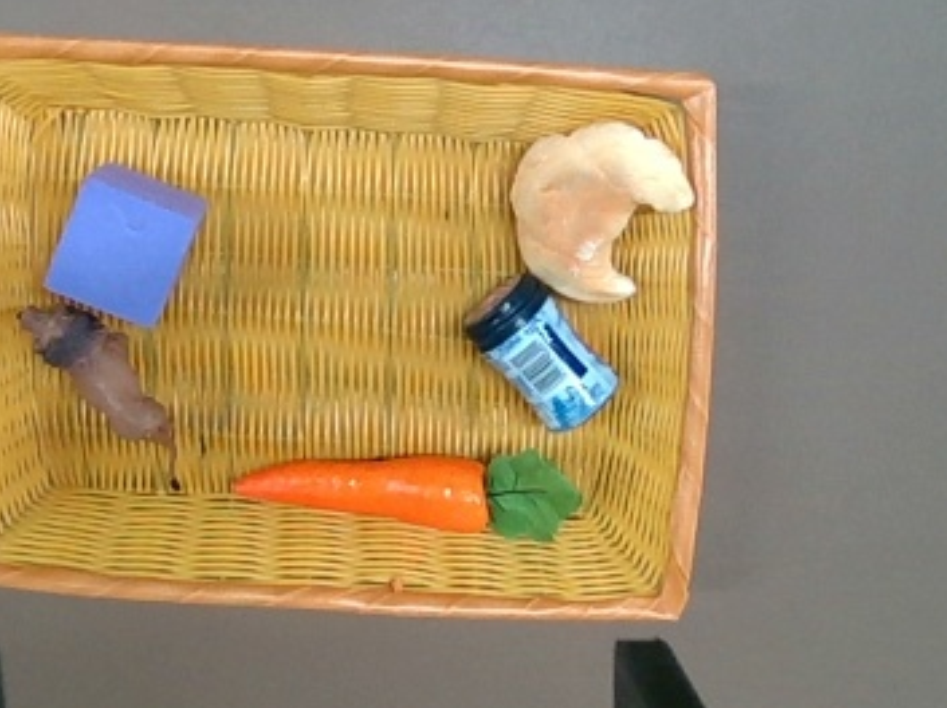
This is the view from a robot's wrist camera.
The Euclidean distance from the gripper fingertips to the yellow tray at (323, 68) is 0.38 m.
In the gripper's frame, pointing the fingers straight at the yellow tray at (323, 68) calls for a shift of 0.01 m left and 0.12 m up.
